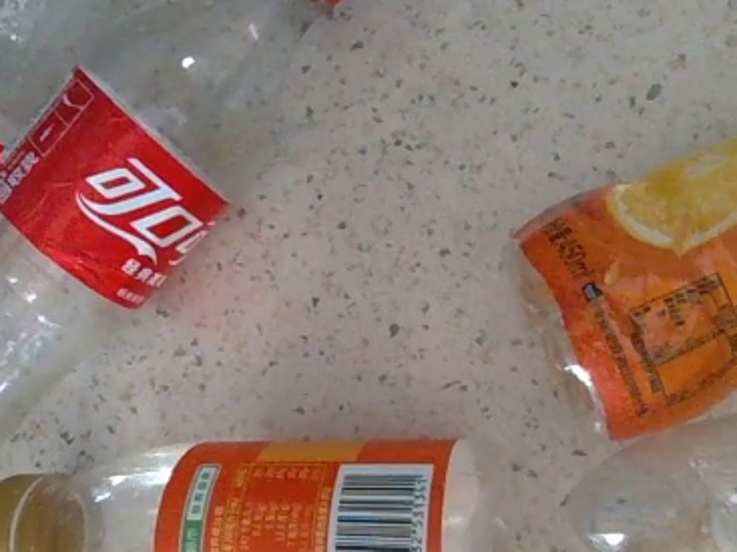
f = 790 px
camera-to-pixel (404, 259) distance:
25.4 cm.
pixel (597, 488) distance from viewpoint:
19.1 cm.
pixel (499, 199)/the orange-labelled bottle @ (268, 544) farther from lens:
Pixel (499, 199).
